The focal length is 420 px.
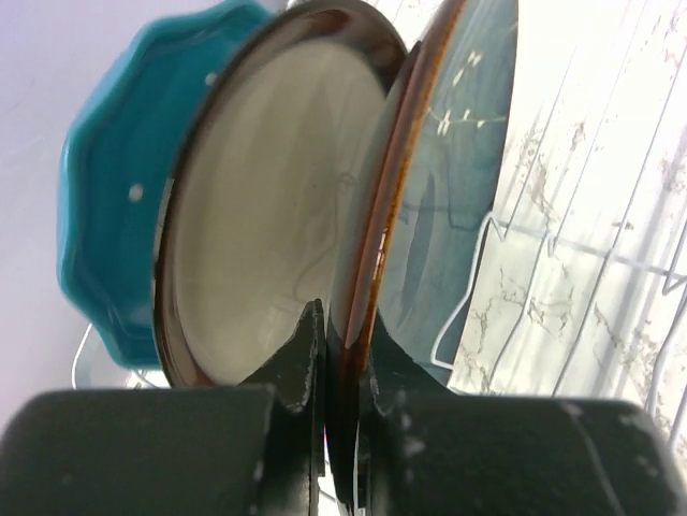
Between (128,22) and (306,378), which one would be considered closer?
(306,378)

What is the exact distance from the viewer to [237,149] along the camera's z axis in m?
0.16

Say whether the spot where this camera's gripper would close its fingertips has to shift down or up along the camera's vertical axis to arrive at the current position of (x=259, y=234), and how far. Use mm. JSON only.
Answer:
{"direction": "up", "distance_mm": 29}

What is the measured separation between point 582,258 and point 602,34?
0.542 ft

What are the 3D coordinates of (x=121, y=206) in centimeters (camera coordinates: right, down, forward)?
(-9.5, -2.2, 17.4)

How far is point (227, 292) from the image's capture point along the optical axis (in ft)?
0.56

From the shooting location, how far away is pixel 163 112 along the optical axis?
0.576 ft

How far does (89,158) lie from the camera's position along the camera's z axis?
0.15m

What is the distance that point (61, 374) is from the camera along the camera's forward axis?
0.34m

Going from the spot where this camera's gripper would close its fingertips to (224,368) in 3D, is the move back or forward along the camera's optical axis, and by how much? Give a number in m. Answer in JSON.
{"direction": "forward", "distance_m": 0.029}

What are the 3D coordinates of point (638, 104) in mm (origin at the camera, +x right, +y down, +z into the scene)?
(196, -105, 282)

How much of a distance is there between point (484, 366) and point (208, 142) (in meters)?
0.22

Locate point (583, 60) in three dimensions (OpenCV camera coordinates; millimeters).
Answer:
(168, -143, 299)

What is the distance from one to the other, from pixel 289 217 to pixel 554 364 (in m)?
0.19

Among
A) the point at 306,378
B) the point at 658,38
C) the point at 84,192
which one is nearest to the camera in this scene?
the point at 306,378

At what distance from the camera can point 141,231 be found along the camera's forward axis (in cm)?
18.7

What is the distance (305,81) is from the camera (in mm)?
175

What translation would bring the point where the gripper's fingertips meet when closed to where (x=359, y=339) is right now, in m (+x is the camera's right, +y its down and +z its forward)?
(0.004, -0.001, -0.055)

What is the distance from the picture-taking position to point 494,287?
0.29 m

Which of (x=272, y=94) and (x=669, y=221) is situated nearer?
(x=272, y=94)

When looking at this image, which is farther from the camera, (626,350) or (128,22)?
(128,22)

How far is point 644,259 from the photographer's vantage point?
0.862ft

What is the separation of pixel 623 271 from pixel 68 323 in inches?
15.95

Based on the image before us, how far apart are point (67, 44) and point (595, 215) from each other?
0.36 metres

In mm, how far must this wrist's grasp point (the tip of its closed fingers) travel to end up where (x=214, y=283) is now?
55

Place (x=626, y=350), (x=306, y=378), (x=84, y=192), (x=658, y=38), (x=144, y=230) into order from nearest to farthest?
(x=306, y=378) < (x=84, y=192) < (x=144, y=230) < (x=626, y=350) < (x=658, y=38)

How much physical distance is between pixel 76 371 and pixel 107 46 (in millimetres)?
259
